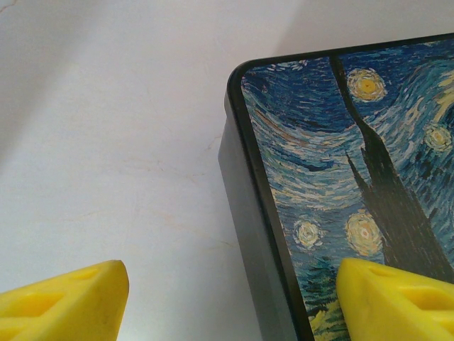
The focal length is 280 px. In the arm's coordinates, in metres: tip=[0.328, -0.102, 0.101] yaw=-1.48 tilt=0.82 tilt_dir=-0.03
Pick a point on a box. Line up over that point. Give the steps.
Box: pixel (319, 163)
Spot straight below the gripper: (215, 270)
Offset right in the image ≈ 0.034 m
Offset up in the image ≈ 0.039 m
Image right, in the arm's axes = (cos(yaw), sin(yaw)) = (cos(-1.48), sin(-1.48)) = (0.091, -0.996)
Image up, in the arm's axes = (-sin(yaw), cos(yaw)) = (0.996, 0.091)
Move = offset right · image right + offset up · image up = 0.034 · (0.091, -0.996) + 0.039 · (0.996, 0.091) = (0.042, -0.030) m
Goal = tip + move = (0.328, -0.102) + (0.042, -0.030) = (0.370, -0.132) m
Length of the move = √(0.042² + (-0.030)²) = 0.052 m
Lined up already (within 0.02 m)? 0.052 ≥ 0.02, so no
